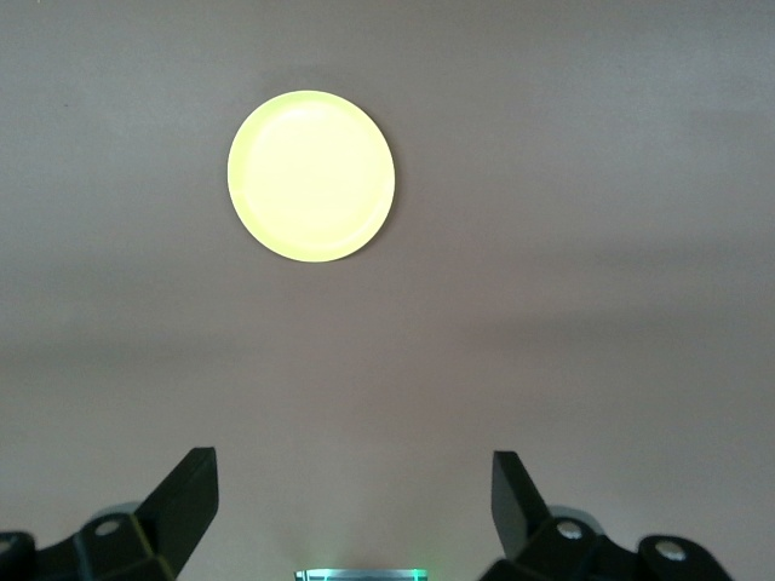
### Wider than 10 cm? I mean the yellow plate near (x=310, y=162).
yep

